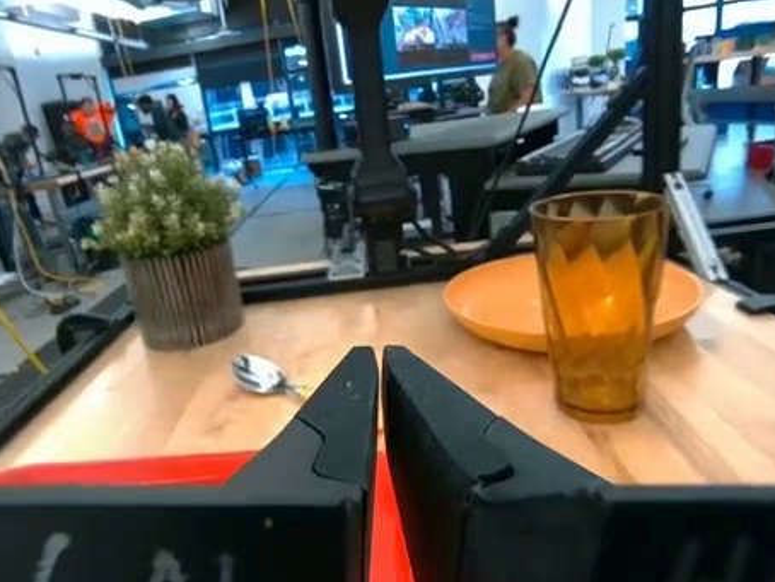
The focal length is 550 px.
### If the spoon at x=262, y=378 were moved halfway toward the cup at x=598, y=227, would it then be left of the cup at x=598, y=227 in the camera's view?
yes

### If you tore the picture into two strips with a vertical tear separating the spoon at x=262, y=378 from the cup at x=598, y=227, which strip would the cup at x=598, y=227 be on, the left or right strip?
right

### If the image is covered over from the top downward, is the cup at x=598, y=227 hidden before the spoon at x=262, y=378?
yes

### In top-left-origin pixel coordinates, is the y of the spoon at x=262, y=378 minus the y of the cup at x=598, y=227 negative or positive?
positive

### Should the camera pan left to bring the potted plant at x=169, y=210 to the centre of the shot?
yes

